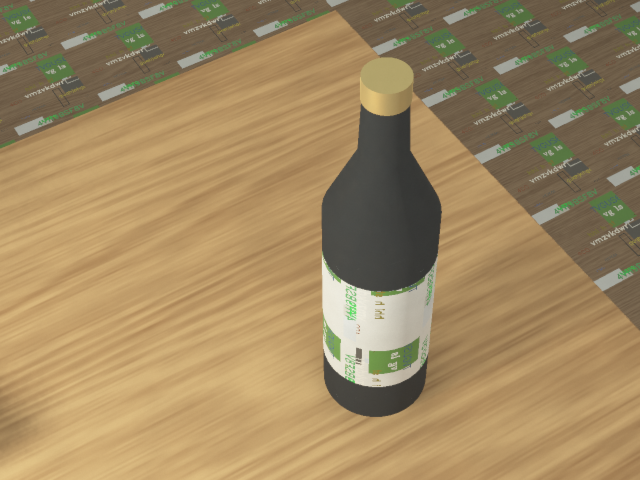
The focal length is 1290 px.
Going straight from the spot at pixel (455,34) to the bottle near (379,255) covers 1764 mm.
Relative to the camera, the spot at pixel (198,183) sits at a depth of 1080 mm.
The bottle near (379,255) sits 790 mm from the camera.
Between the spot at pixel (385,306) and the spot at pixel (599,35), the more distant from the lens is the spot at pixel (599,35).
